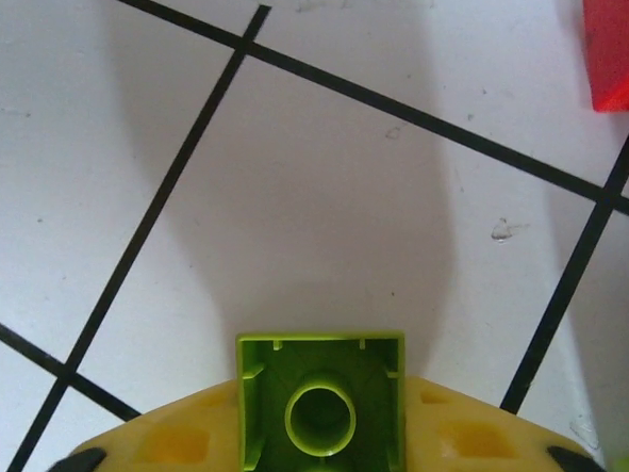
Operator: How far is the tiled tabletop at x=131, y=148 beyond the point at x=250, y=364 as seen from the camera?
Robot: 3.3 cm
Operator: Find the depth of the lime green brick at x=320, y=372.
Robot: 8.4 cm
Operator: What's the range from the camera to the point at x=184, y=158?
Robot: 11.3 cm
Operator: Compute the norm of the vector from the tiled tabletop at x=131, y=148 to the point at x=250, y=364.
Robot: 7.1 cm
Operator: Is the point at x=297, y=108 at less than 21 cm from the camera? Reply YES or NO.
Robot: YES
Operator: I need the actual distance from the point at x=184, y=158 to the lime green brick at x=320, y=372, not the on-screen one.
Robot: 6.7 cm
